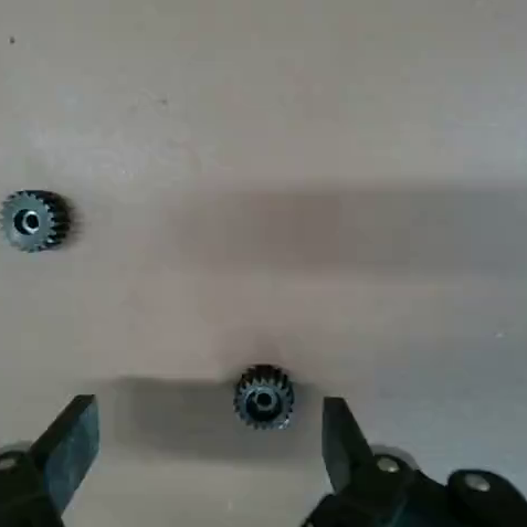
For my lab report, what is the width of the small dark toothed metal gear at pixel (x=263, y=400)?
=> 0.021 metres
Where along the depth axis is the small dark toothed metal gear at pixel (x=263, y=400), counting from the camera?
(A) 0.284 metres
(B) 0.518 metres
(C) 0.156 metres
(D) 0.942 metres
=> (C)
